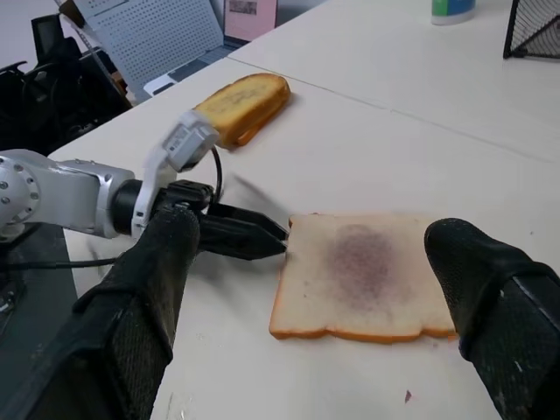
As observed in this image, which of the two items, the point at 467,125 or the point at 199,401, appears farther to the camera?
the point at 467,125

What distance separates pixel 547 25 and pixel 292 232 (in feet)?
1.398

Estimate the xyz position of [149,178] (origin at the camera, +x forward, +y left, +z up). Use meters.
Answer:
(0.260, 0.096, 0.024)

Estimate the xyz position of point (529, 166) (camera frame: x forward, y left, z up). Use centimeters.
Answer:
(28.2, -21.1, 3.7)

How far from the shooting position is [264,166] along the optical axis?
38.8 centimetres

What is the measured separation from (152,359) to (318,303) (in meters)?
0.180

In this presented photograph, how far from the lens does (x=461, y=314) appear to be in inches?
3.25

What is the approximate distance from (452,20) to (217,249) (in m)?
0.497

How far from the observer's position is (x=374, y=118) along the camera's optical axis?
39.4cm

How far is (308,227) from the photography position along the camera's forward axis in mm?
289

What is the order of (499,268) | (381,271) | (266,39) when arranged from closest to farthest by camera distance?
(499,268) → (381,271) → (266,39)

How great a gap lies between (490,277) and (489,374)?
0.021m

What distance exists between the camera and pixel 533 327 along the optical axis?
0.060 meters

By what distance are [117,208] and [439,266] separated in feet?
0.806

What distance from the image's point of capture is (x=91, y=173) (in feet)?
0.879

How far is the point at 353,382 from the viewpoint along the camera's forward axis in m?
0.205

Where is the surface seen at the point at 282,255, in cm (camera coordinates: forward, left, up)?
(29.0, -0.6, -3.8)

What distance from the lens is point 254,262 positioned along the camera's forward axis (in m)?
0.293

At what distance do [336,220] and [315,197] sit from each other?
50 mm

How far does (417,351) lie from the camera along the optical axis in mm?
207

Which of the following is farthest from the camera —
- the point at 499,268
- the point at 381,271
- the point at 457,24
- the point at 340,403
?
the point at 457,24

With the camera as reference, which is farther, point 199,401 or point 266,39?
point 266,39

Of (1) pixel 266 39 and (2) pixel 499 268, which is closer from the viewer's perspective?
(2) pixel 499 268
